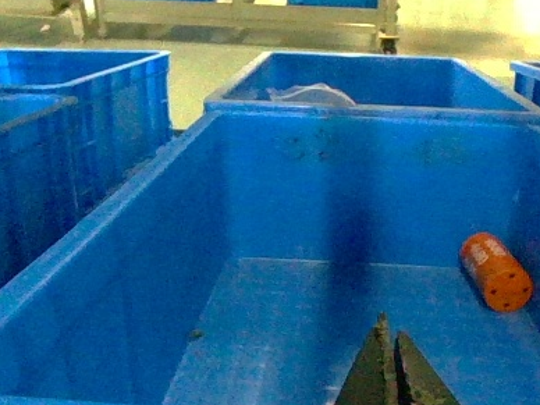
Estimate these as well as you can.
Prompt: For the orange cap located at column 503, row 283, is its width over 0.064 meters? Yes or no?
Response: no

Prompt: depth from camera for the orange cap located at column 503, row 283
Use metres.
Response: 0.492 meters

